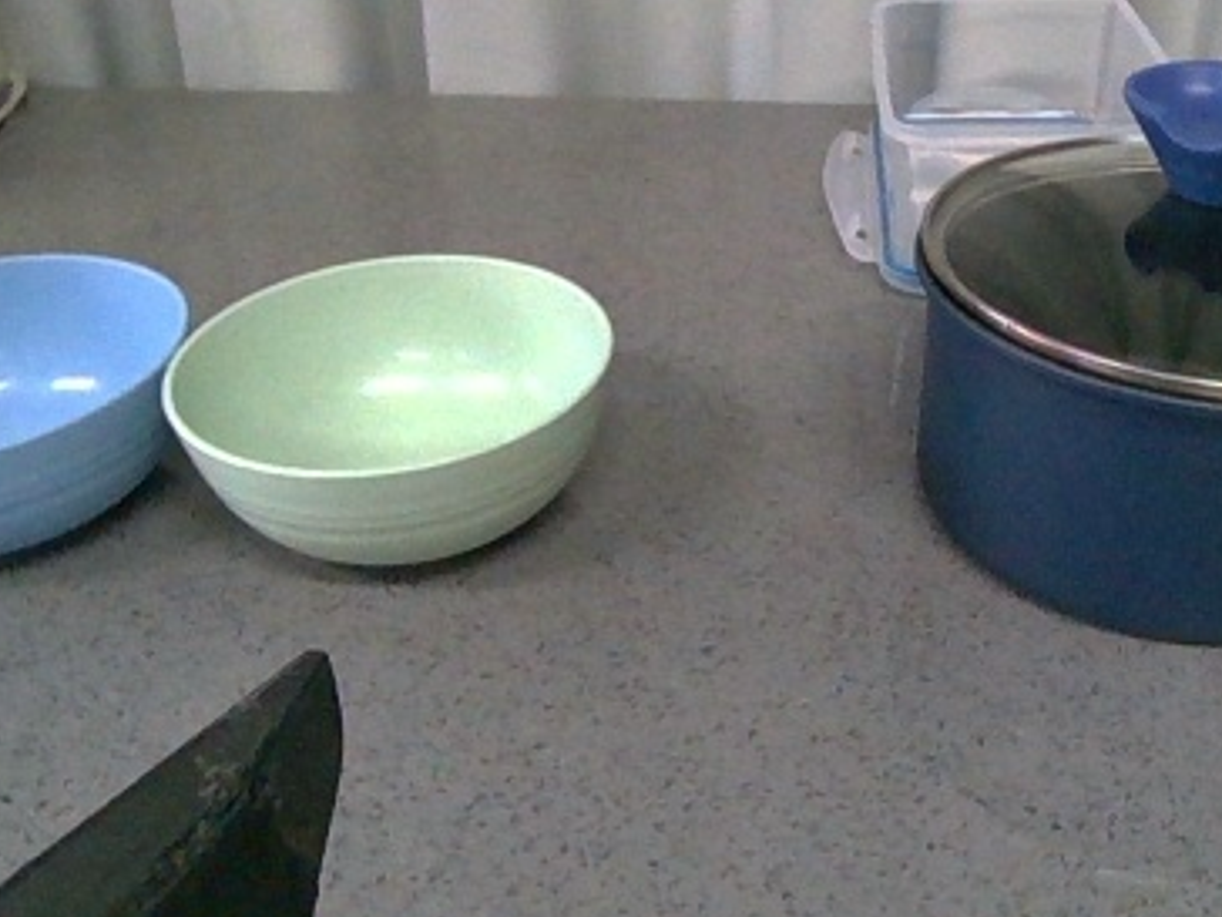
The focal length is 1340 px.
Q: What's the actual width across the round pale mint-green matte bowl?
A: 13 centimetres
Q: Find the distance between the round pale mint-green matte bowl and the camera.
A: 46 centimetres
